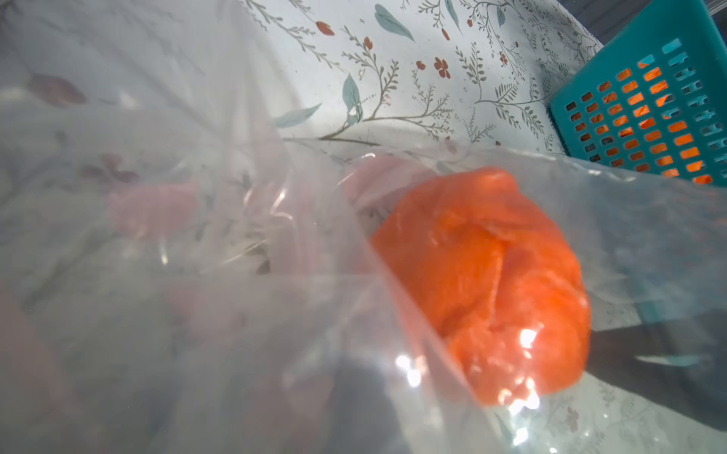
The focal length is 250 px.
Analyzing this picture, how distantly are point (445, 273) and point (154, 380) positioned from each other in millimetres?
88

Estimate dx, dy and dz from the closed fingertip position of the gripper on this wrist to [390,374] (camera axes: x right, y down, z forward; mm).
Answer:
(10, 2, 1)

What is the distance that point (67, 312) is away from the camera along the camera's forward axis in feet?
0.214

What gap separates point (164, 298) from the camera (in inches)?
2.95

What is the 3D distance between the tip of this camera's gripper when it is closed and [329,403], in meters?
0.016

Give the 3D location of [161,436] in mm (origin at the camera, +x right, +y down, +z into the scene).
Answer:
(-53, 52, 67)

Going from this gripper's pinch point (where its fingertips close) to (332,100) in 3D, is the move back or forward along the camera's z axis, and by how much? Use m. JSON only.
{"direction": "forward", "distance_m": 0.031}

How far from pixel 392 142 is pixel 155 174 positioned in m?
0.105

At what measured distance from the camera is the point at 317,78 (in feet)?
0.410

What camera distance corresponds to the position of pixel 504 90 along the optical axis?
0.750 feet

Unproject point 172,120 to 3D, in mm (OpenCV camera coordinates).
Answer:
(-66, -35, 88)

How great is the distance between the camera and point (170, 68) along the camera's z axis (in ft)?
0.302

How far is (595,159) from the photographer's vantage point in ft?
0.801

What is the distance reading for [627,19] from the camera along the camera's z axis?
51.7 cm

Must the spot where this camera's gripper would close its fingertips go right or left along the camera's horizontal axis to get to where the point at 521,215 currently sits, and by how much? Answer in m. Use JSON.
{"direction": "right", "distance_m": 0.059}

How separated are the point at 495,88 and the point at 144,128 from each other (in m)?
0.244

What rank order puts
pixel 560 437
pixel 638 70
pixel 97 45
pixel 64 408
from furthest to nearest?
1. pixel 638 70
2. pixel 560 437
3. pixel 97 45
4. pixel 64 408

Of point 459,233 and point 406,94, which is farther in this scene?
point 406,94

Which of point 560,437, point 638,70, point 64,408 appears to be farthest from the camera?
point 638,70

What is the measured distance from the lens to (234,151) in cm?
9.6

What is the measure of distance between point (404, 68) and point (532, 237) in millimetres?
128

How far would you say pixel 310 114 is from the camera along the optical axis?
0.118m

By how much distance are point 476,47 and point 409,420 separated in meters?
0.263

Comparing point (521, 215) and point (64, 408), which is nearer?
point (64, 408)

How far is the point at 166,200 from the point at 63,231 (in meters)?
0.024

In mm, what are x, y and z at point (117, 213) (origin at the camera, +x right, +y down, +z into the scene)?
(-73, -4, 75)

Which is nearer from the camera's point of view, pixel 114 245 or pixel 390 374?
pixel 114 245
